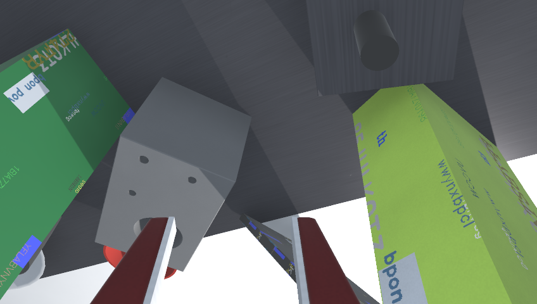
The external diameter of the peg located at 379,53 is 1.6 cm.
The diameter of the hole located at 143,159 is 0.6 cm.
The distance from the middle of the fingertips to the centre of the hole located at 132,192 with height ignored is 10.5 cm.
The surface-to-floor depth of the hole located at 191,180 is 0.4 cm.
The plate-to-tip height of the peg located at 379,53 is 3.3 cm.
